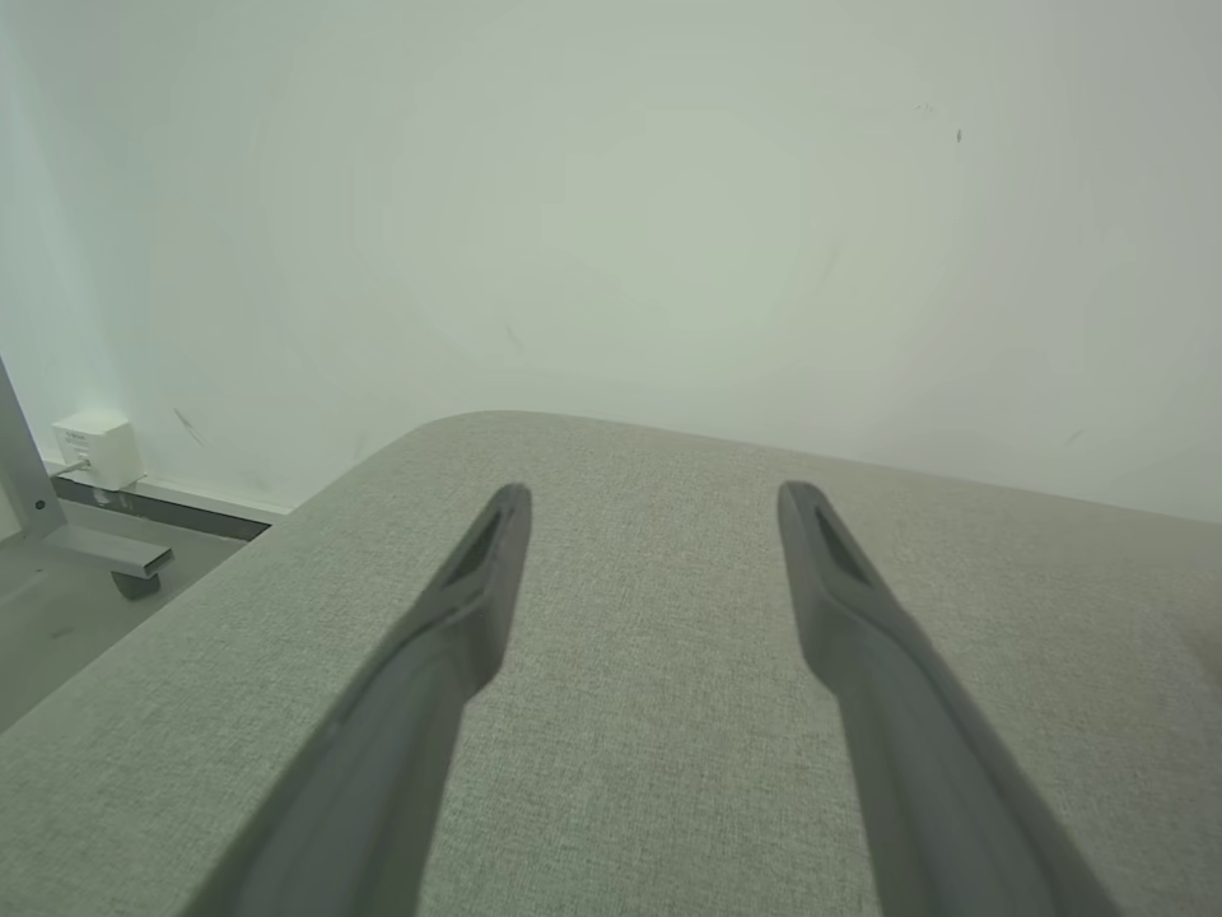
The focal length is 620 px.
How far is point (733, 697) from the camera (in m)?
0.26
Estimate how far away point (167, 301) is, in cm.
74.3
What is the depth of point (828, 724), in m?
0.25
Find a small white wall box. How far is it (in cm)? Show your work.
Position in the image: (98, 448)
Endpoints: (87, 410), (113, 489)
Size in pixels = sqrt((113 - 87)^2 + (489 - 410)^2) = 83 px
Real size ≈ 11.6 cm
Distance from the camera = focal length * real size / size in pixels = 620 * 11.6 / 83 = 86.7 cm
